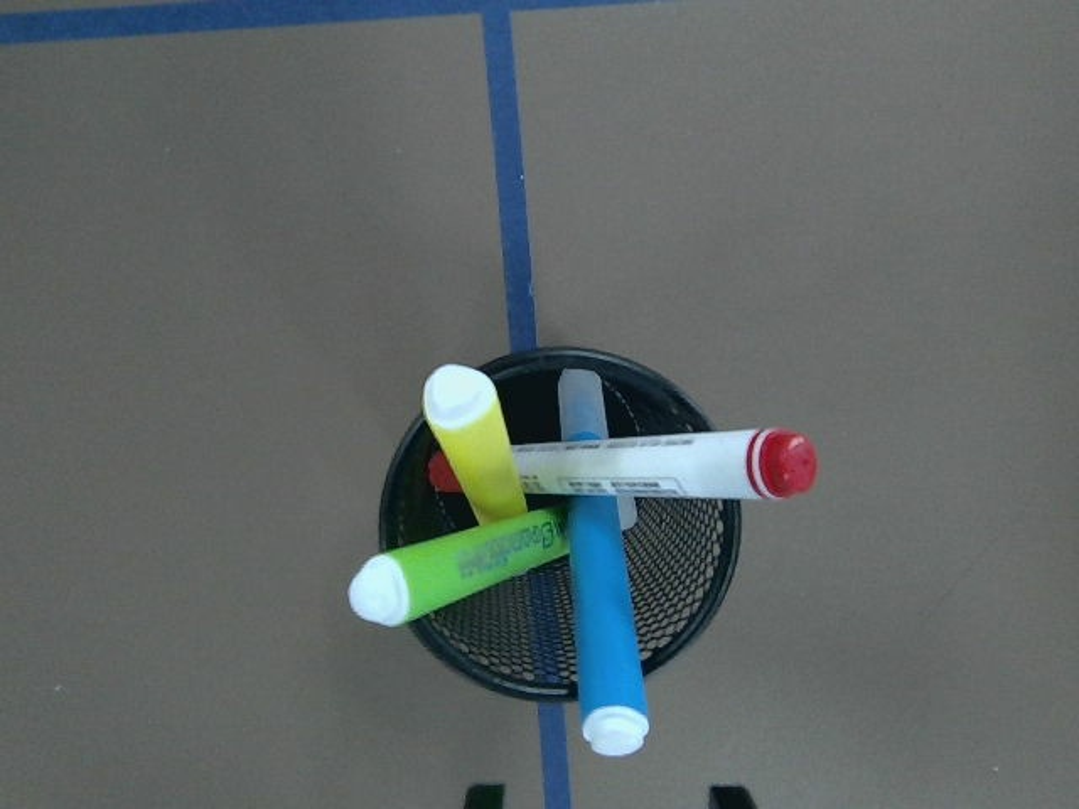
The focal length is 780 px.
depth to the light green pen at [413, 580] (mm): 168
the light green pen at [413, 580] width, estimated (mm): 15
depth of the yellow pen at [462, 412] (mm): 166
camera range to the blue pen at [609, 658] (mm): 175
